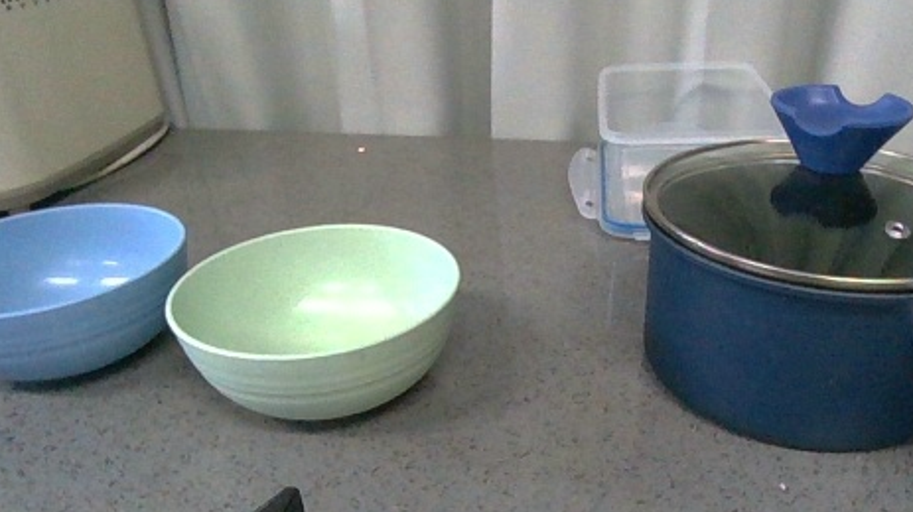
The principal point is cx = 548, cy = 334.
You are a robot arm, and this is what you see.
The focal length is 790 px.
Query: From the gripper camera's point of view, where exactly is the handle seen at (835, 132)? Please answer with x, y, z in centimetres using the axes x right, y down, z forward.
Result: (11.9, -8.4, 32.4)
